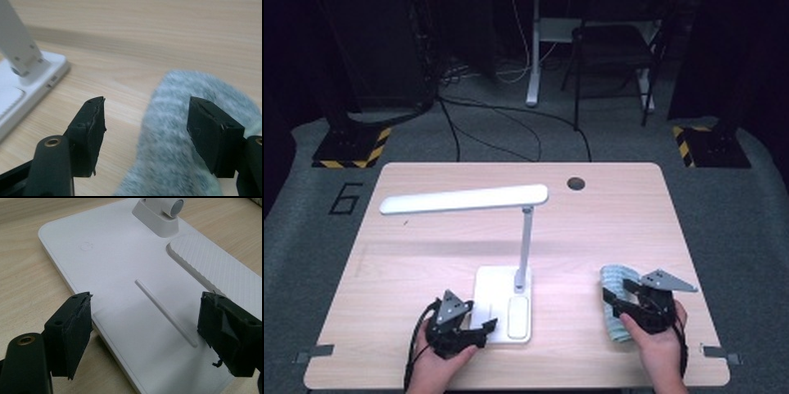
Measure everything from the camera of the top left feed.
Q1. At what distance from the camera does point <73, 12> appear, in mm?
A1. 375 mm

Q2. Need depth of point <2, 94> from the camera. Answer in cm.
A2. 22.6 cm

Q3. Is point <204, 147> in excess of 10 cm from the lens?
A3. nope

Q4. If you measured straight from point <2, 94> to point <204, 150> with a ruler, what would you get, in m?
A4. 0.247 m

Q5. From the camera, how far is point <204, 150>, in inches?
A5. 3.2 in

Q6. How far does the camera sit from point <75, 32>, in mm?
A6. 321 mm

